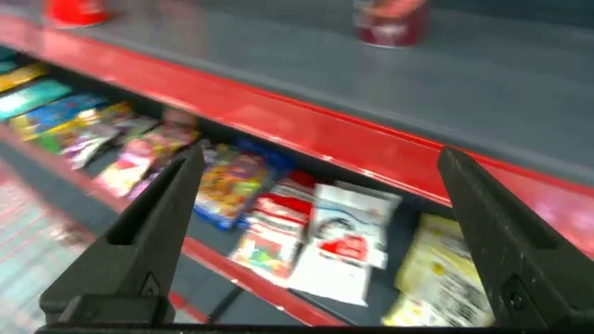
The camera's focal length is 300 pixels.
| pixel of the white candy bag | (348,242) |
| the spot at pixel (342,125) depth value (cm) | 22.0 |
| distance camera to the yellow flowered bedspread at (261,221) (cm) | Not in this picture |
